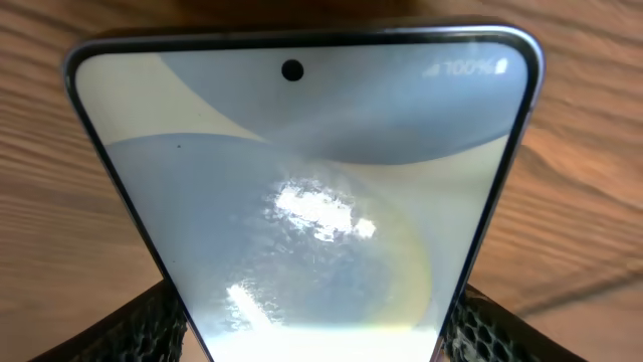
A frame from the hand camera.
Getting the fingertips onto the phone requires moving 2 millimetres to the left, 51 millimetres up and 15 millimetres back.
